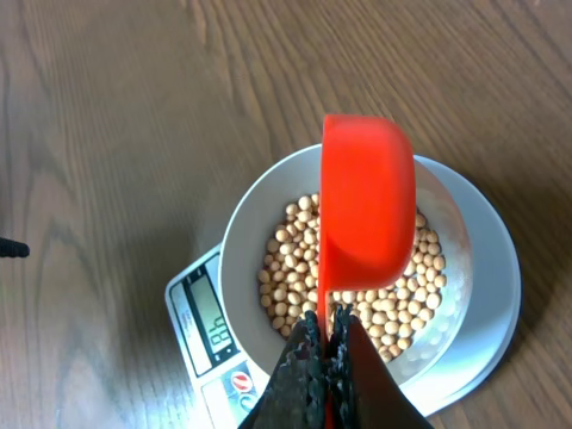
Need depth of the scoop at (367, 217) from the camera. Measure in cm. 9 cm
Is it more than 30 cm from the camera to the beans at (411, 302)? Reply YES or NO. NO
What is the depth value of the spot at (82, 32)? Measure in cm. 46 cm
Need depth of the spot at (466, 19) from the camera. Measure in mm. 271 mm
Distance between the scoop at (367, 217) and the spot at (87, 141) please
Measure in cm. 38 cm
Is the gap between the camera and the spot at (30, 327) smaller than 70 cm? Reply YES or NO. YES
